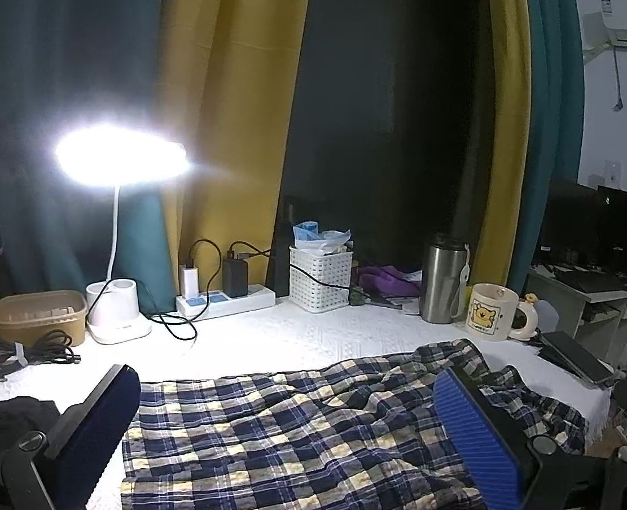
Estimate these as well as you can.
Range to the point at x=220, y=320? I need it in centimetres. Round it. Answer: 60 centimetres, roughly.
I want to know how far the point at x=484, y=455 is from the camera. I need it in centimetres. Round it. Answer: Roughly 7 centimetres from the viewpoint.
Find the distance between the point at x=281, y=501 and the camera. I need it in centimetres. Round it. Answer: 22 centimetres from the camera.
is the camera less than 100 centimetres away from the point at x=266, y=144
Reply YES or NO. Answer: YES
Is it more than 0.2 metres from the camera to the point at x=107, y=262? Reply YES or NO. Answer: YES
